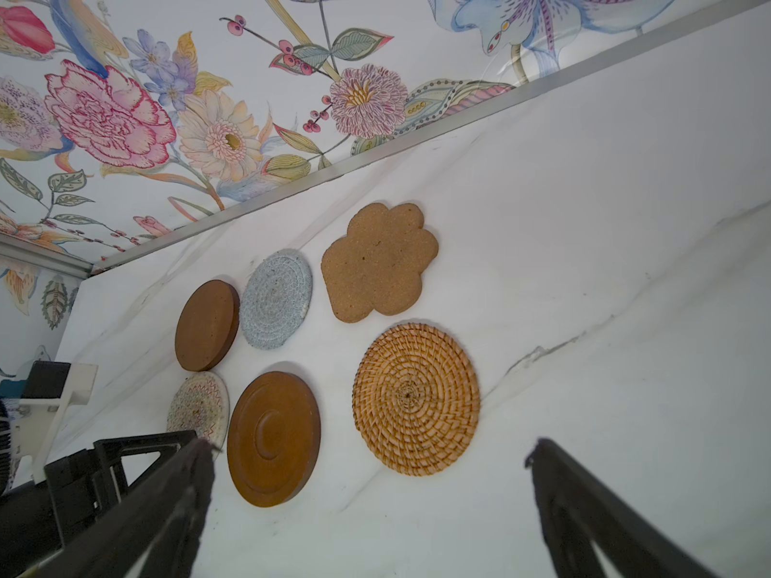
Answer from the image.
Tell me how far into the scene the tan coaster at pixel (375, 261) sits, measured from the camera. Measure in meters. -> Approximately 0.315 metres
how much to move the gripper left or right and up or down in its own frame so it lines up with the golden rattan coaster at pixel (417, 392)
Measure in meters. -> Right by 0.036 metres, down by 0.102 metres
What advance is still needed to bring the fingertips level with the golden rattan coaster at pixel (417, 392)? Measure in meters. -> Approximately 0.129 metres
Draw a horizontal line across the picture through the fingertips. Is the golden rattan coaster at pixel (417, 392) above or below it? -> Above
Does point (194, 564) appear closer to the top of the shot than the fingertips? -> No
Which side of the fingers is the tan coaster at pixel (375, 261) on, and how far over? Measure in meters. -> Right by 0.003 metres
